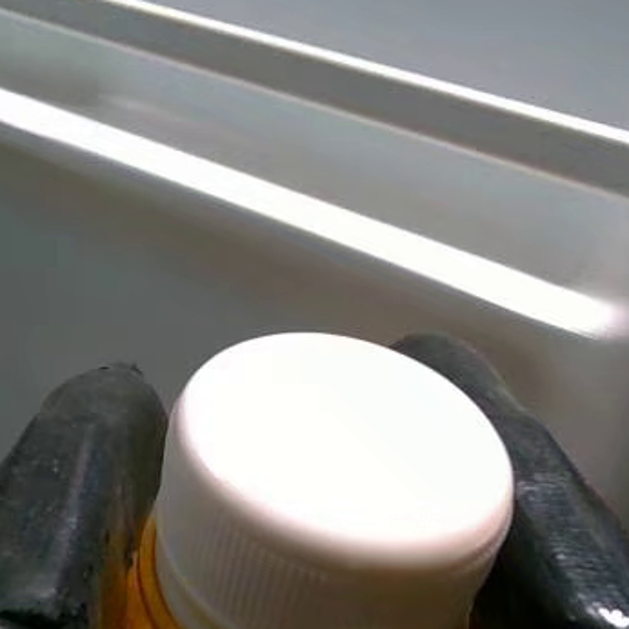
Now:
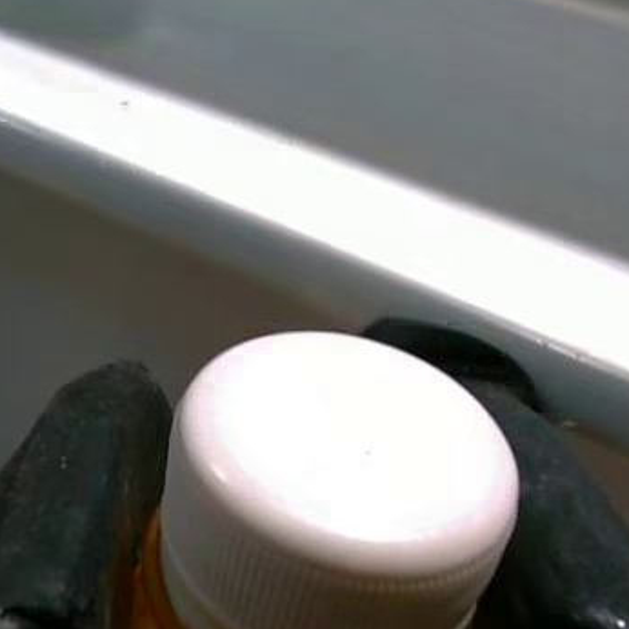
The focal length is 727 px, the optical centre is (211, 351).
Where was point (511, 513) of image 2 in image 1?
on the gripper
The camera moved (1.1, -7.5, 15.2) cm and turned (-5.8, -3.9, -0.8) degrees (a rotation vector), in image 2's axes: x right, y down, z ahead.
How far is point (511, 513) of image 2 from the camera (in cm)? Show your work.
Same point in image 1: it moves with the camera, so can't triangulate
Depth by eye ≈ 6.1 cm
